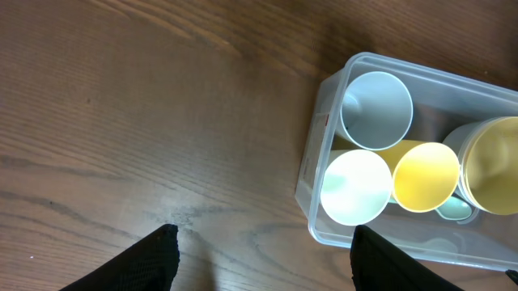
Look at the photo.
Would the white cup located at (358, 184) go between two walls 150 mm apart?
Yes
